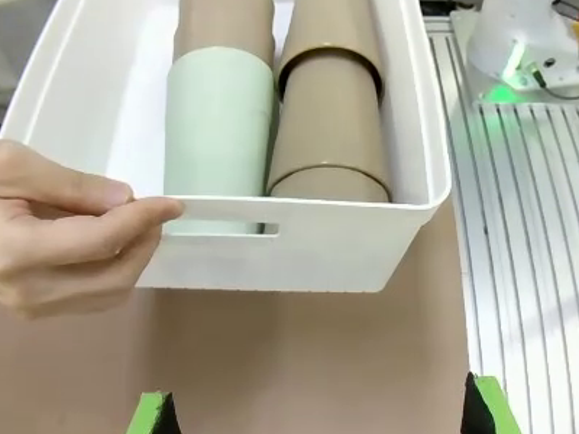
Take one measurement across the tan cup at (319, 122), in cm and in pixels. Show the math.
True size ~ 6.5 cm
Opposite edges: (280, 122), (379, 124)
Size in the image = sqrt((379 - 280)**2 + (124 - 122)**2) = 99 px
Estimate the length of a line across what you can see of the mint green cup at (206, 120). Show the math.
True size ~ 7.1 cm
Opposite edges: (167, 119), (269, 123)
Size in the image = sqrt((269 - 167)**2 + (123 - 119)**2) = 102 px
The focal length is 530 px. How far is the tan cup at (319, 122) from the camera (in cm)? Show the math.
Depth = focal length * true size / size in the image = 530 * 6.5 / 99 = 34.8 cm
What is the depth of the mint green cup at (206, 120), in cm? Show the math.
Depth = focal length * true size / size in the image = 530 * 7.1 / 102 = 36.9 cm
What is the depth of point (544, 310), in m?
0.631
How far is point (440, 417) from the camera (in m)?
0.461
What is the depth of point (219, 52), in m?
0.357
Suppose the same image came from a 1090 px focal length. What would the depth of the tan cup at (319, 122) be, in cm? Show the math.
Depth = focal length * true size / size in the image = 1090 * 6.5 / 99 = 71.6 cm
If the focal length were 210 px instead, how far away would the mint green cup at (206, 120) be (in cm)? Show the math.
Depth = focal length * true size / size in the image = 210 * 7.1 / 102 = 14.6 cm
